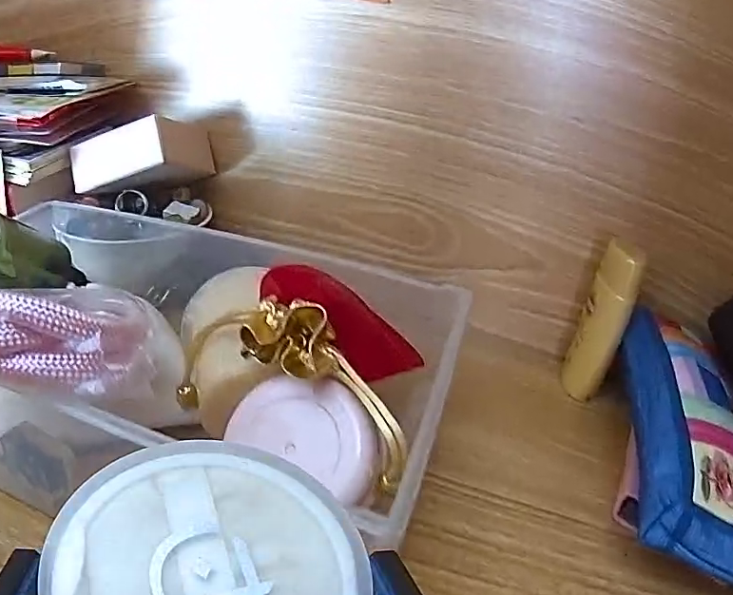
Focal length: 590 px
Q: Range to the gold ribbon bow at column 292, row 336, in m? Roughly is fine.
A: About 0.21 m.
Q: Estimate how far the spot at pixel column 240, row 105 lies from the round pink compact at column 309, row 436 in the physical scene. Use m. Roughly is fine.
A: About 0.27 m.
Q: Not the pixel distance, the real one: how far is the gold ribbon bow at column 292, row 336 from the spot at pixel column 291, row 45, in m? Roughly is fine.
A: About 0.25 m.
Q: Is the distance from the camera to the spot at pixel column 621, row 526 smaller than the distance from the camera to the round pink compact at column 309, row 436?
A: No.
Q: How far from the spot at pixel column 210, row 552 is the spot at pixel column 11, row 373, in m? Roughly is fine.
A: About 0.10 m.
